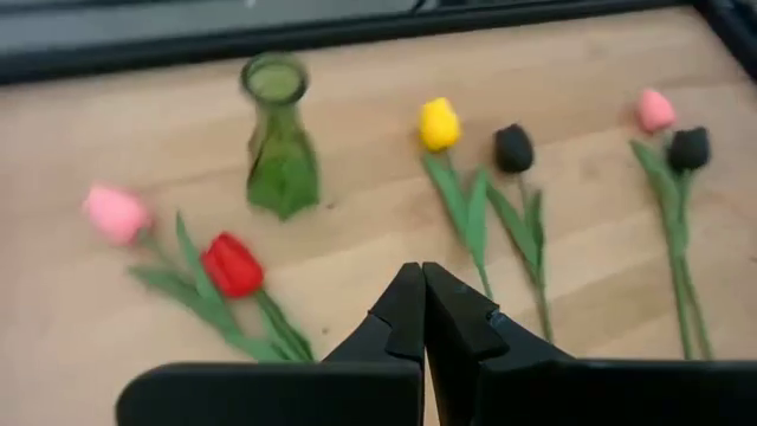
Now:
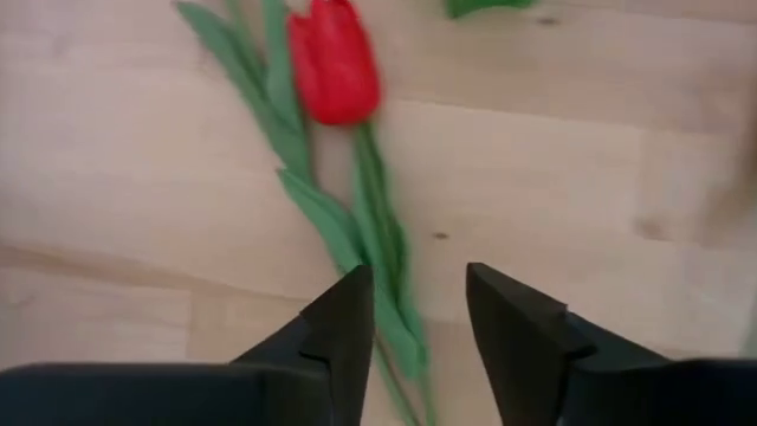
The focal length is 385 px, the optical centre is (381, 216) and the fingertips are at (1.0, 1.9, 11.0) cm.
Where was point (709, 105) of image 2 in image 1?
[421, 214]
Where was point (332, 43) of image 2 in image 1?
[229, 256]
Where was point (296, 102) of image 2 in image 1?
[217, 293]
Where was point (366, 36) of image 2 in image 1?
[245, 247]
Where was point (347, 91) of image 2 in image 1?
[244, 277]
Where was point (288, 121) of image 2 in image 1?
[214, 305]
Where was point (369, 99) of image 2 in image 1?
[258, 277]
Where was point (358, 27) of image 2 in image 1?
[240, 245]
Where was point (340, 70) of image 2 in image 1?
[236, 268]
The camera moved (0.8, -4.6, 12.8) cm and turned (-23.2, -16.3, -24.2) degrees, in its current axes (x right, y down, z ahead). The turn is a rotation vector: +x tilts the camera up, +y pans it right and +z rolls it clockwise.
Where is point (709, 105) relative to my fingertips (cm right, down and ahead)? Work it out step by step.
Match in image 1: (421, 214)
Lens distortion: small
With the camera's turn undone = (421, 214) rotated by (23.2, 16.3, 24.2) degrees = (578, 92)
Disparity in x = 578 - 709 = -131 px
Pixels from centre = 578 - 381 = 197 px
Depth = (focal length * move right - pixels from centre * move ahead) / disparity = (385 * 0.8 - 197 * 12.8) / (-131) = (308 - 2521.6) / (-131) = -2213.6 / (-131) = 16.9 cm
Right of the camera ~ 14.6 cm
Down from the camera ~ -4.9 cm
From the fingertips = (right, down, depth) - fingertips = (14.6, -4.9, 16.9) - (1.0, 1.9, 11.0) = (13.6, -6.8, 5.9) cm
If I closed now, would that point be between the fingertips? no
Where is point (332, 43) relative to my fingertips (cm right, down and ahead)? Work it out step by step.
Match in image 1: (229, 256)
Lens distortion: small
With the camera's turn undone = (229, 256) rotated by (23.2, 16.3, 24.2) degrees = (368, 58)
Disparity in x = 368 - 332 = 36 px
Pixels from centre = 368 - 381 = -13 px
Depth = (focal length * move right - pixels from centre * move ahead) / disparity = (385 * 0.8 - (-13) * 12.8) / 36 = (308 - (-166.4)) / 36 = 474.4 / 36 = 13.2 cm
Right of the camera = (x - centre x) * depth / focal length = (332 - 381) * 13.2 / 385 = -1.7 cm
Down from the camera = (y - centre y) * depth / focal length = (43 - 216) * 13.2 / 385 = -5.9 cm
From the fingertips = (right, down, depth) - fingertips = (-1.7, -5.9, 13.2) - (1.0, 1.9, 11.0) = (-2.7, -7.8, 2.2) cm
If I closed now, would that point be between the fingertips? no
